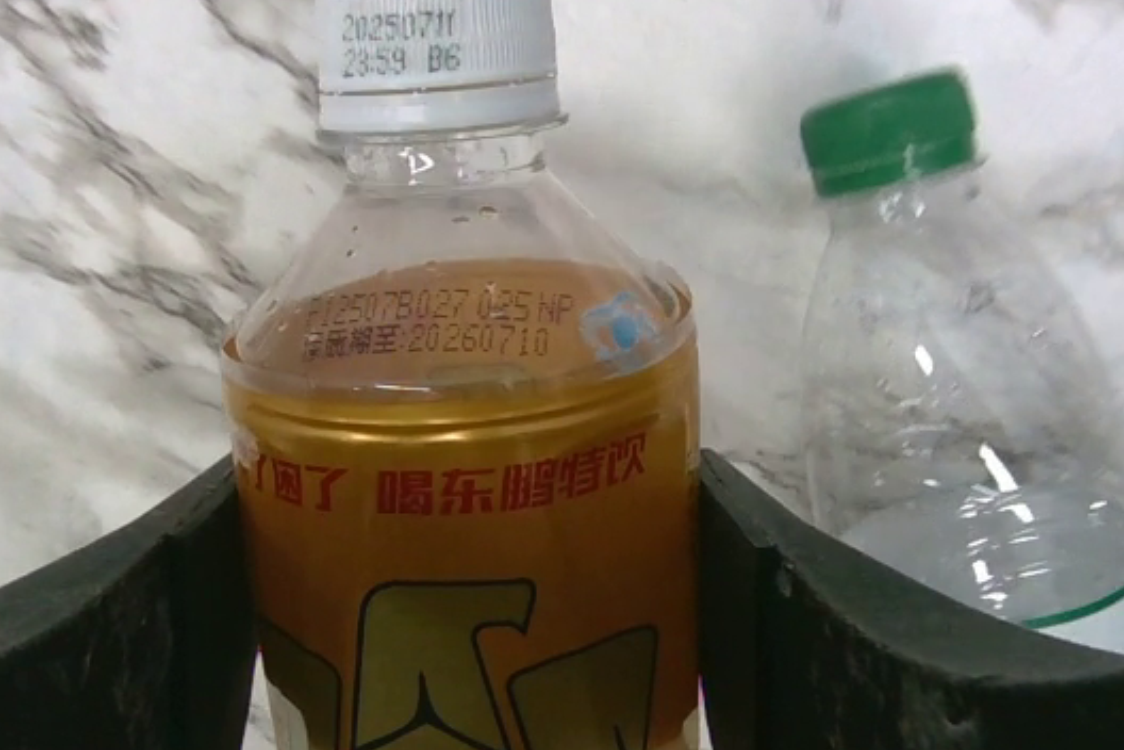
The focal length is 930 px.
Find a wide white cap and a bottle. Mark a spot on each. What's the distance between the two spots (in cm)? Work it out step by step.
Wide white cap: at (439, 39), depth ≈ 10.6 cm
Bottle: at (965, 471), depth ≈ 22.6 cm
Offset in the image plane ≈ 13.6 cm
Depth offset = 22.6 − 10.6 = 12.0 cm
Straight-line distance = √(offset in the image plane² + depth offset²) = √(13.6² + 12.0²) = 18.1 cm
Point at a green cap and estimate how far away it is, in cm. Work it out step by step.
Position in the image: (890, 135)
Edge pixels: (876, 87), (902, 179)
Span in pixels = √((902 − 876)² + (179 − 87)²) = 96 px
Physical span ≈ 1.8 cm
Distance from the camera = focal length × physical span / span in pixels = 930 × 1.8 / 96 = 17.4 cm
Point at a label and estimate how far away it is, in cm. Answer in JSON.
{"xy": [1116, 625], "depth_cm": 16.9}
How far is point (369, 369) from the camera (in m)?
0.101
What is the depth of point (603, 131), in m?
0.222
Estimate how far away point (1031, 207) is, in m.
0.211
